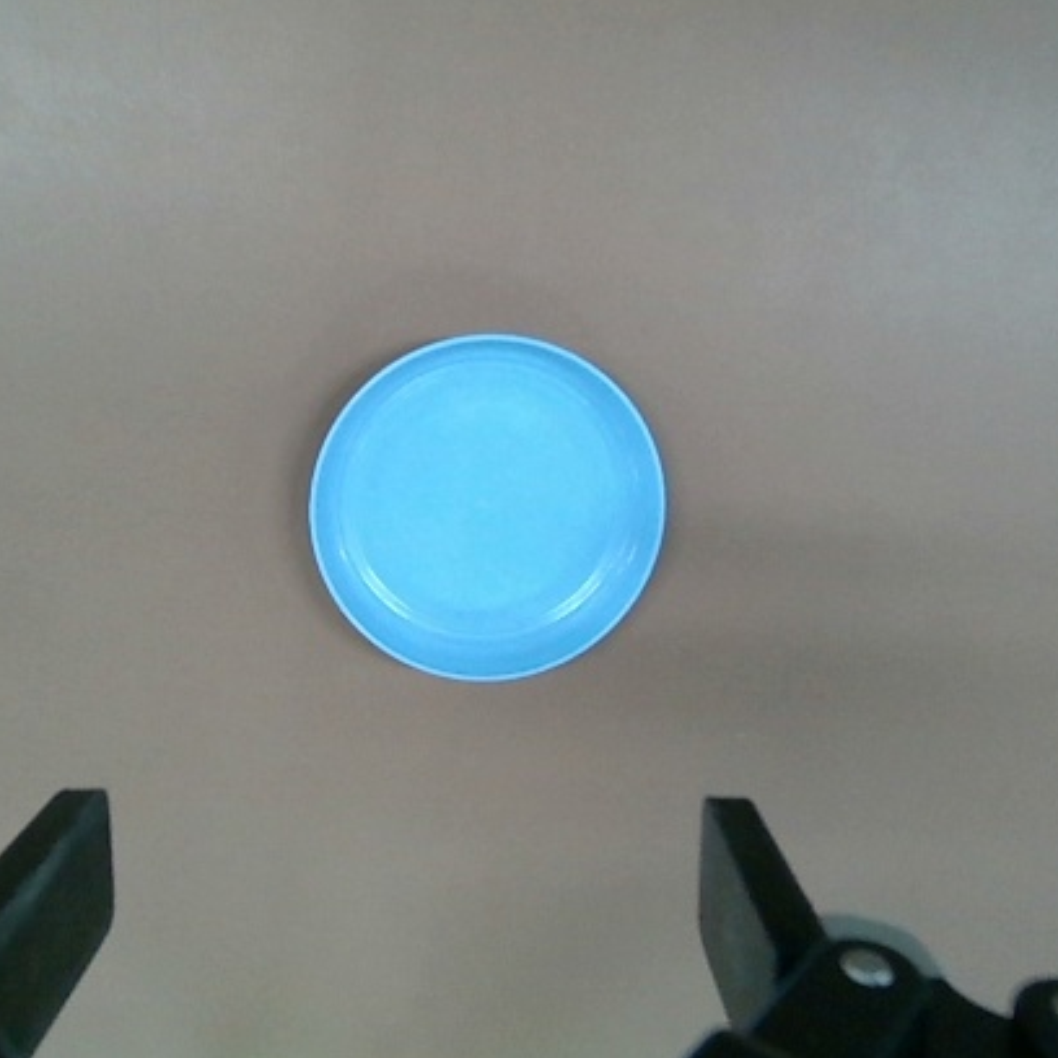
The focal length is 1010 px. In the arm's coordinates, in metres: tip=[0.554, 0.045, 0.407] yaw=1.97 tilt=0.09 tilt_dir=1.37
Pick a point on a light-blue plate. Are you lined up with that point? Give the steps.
Light-blue plate: at (488, 478)
Spot straight below the gripper: (401, 438)
Gap right in the image ≈ 0.049 m
Gap up in the image ≈ -0.024 m
Image right, in the arm's axes = (cos(yaw), sin(yaw)) = (cos(1.97), sin(1.97)) = (-0.389, 0.921)
Image up, in the arm's axes = (-sin(yaw), cos(yaw)) = (-0.921, -0.389)
Move = gap right × image right + gap up × image up = 0.049 × (-0.389, 0.921) + (-0.024) × (-0.921, -0.389) = (0.003, 0.054) m
Goal = tip + move = (0.554, 0.045) + (0.003, 0.054) = (0.557, 0.099) m
Length of the move = √(0.003² + 0.054²) = 0.054 m
Lined up (within 0.02 m)? 0.054 ≥ 0.02, so no
